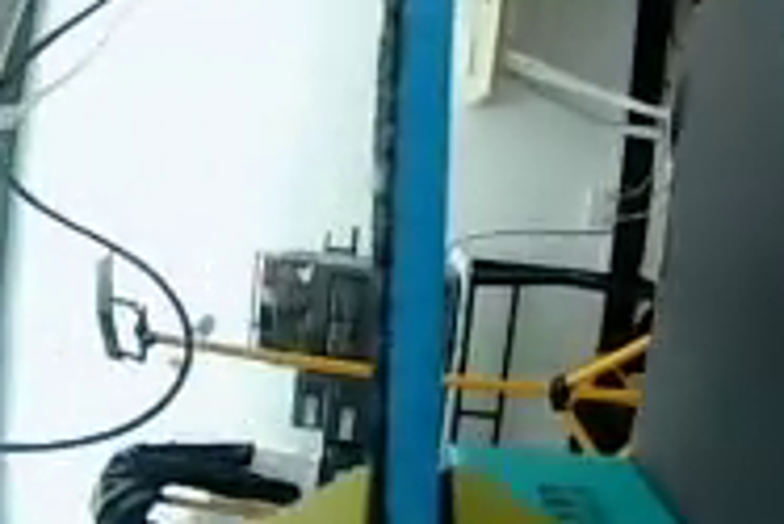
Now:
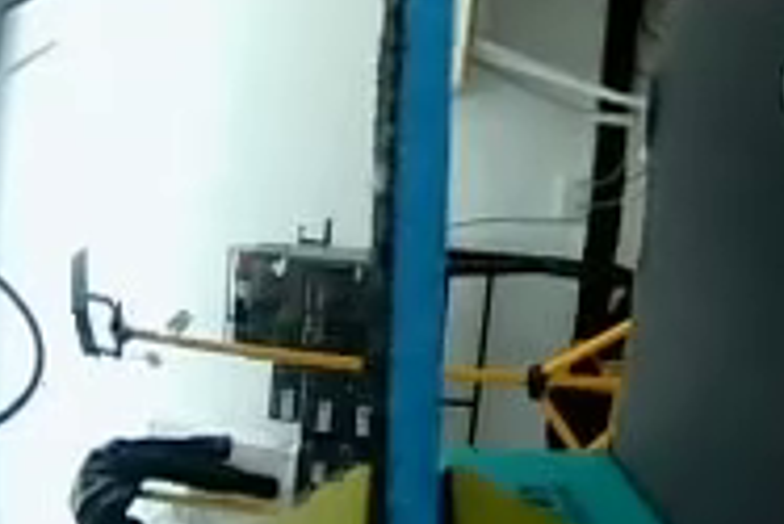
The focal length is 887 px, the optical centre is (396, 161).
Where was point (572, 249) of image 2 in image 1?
[598, 261]
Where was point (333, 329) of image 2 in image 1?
[357, 336]
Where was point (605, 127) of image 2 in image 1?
[633, 139]
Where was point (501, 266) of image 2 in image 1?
[526, 277]
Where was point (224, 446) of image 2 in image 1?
[247, 452]
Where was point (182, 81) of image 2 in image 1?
[210, 87]
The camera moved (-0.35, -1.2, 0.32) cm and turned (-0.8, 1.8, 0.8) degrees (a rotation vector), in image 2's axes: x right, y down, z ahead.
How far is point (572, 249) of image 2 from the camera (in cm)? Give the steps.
Match in image 1: (598, 261)
Lens distortion: small
Without the rotation = (598, 261) rotated by (0.8, -1.8, -0.8) degrees = (570, 245)
Disparity in y = 245 - 249 = -4 px, too small to triangulate
Depth ≈ 325.2 cm
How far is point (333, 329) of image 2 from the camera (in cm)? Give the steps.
Match in image 1: (357, 336)
Lens distortion: small
Without the rotation = (357, 336) rotated by (0.8, -1.8, -0.8) degrees = (332, 324)
Disparity in y = 324 - 329 = -5 px, too small to triangulate
Depth ≈ 279.4 cm
